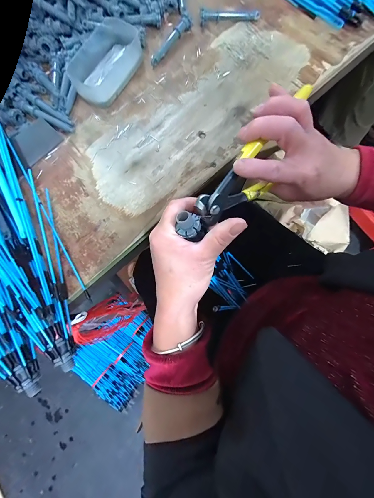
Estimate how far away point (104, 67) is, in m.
0.32
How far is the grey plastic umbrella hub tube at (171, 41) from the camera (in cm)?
34.9
